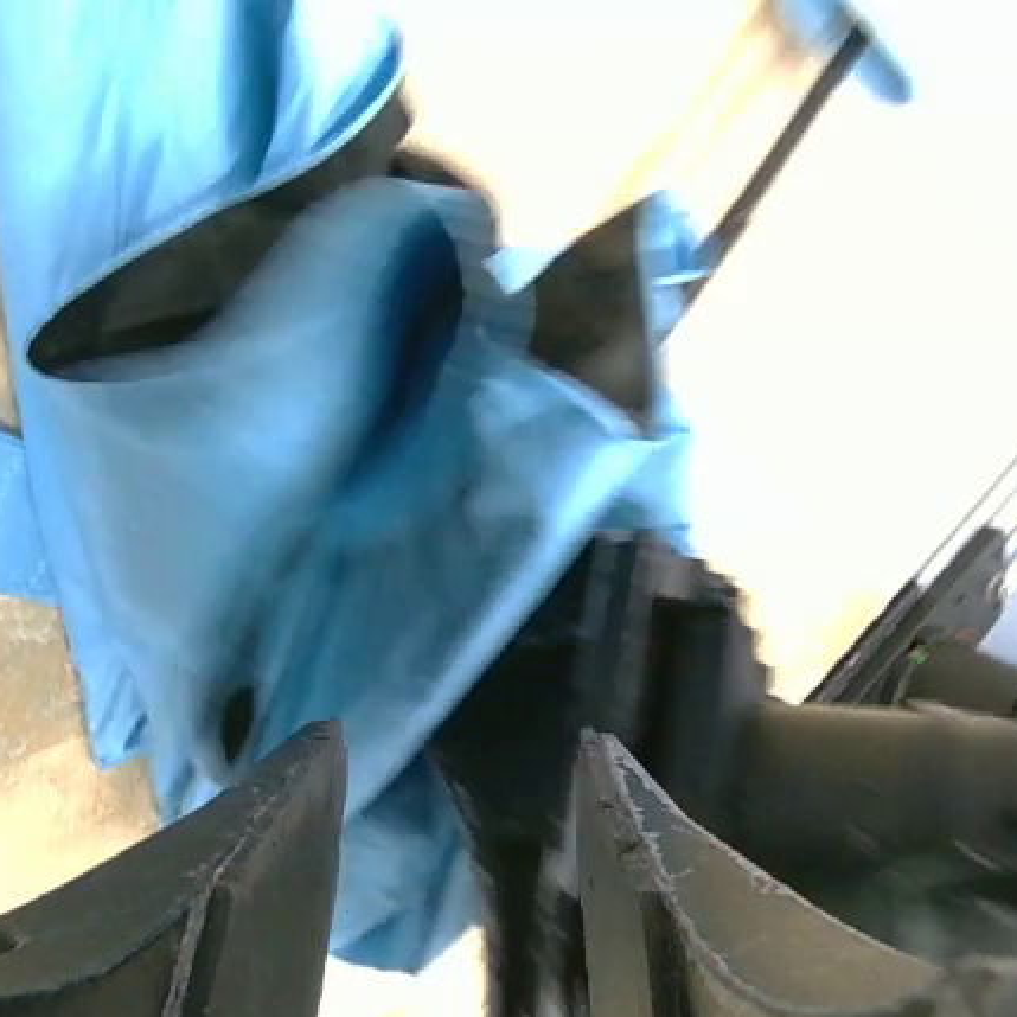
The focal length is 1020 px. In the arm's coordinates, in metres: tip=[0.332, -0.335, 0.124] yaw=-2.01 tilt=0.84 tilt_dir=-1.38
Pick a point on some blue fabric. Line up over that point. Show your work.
Blue fabric: pixel (302, 491)
Where the gripper would land: (224, 596)
Gap right in the image ~ 0.015 m
Gap up in the image ~ 0.020 m
Image right, in the arm's axes = (cos(yaw), sin(yaw)) = (cos(-2.01), sin(-2.01)) = (-0.425, -0.905)
Image up, in the arm's axes = (-sin(yaw), cos(yaw)) = (0.905, -0.425)
Move = gap right * image right + gap up * image up = 0.015 * (-0.425, -0.905) + 0.020 * (0.905, -0.425) = (0.012, -0.022) m
Goal = tip + move = (0.332, -0.335) + (0.012, -0.022) = (0.344, -0.357) m
Length of the move = sqrt(0.012**2 + (-0.022)**2) = 0.025 m
Lined up before moving (within 0.02 m)? 0.025 >= 0.02, so no
